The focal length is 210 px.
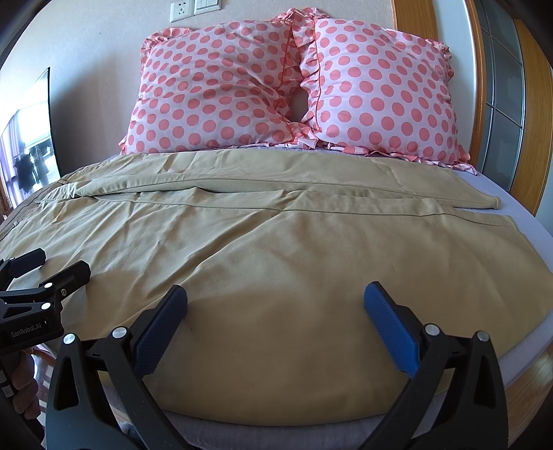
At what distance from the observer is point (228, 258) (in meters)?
0.141

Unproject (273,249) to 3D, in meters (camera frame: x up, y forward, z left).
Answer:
(-0.017, 0.149, 0.002)

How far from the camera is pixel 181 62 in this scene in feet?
1.254

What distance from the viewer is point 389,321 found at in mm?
78

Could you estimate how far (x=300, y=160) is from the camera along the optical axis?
0.964ft

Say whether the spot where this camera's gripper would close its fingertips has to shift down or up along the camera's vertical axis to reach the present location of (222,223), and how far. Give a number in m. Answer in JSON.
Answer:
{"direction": "up", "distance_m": 0.038}

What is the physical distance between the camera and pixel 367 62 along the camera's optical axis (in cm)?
31.5

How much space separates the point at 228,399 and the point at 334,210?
16.9cm

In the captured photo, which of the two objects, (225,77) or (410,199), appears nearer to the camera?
(410,199)

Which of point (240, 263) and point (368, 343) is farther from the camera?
point (240, 263)

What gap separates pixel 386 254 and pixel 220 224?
13.5 centimetres

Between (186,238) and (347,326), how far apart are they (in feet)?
0.439

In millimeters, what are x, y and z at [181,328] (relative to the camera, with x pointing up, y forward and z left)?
(-56, 97, 51)

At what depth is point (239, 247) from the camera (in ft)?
0.494

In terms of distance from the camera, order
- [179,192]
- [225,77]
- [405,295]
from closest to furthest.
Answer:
1. [405,295]
2. [179,192]
3. [225,77]

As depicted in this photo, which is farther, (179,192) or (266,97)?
(266,97)

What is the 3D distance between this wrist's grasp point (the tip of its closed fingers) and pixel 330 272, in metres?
0.034

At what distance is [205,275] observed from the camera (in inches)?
5.05

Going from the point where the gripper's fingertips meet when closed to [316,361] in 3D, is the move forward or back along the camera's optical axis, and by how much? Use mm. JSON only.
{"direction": "back", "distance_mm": 45}

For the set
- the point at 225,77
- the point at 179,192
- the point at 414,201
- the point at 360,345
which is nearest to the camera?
the point at 360,345

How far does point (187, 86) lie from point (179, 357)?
20.66 inches

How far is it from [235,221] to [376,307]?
0.129m

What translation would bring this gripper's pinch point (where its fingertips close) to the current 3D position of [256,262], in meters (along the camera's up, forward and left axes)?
(0.012, 0.009, 0.014)

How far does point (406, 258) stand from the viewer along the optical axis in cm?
13.8

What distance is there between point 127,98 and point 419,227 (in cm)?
86.3

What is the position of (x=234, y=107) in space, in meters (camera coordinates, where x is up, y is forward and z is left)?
(0.255, 0.404, 0.089)

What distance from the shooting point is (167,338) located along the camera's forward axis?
0.263 ft
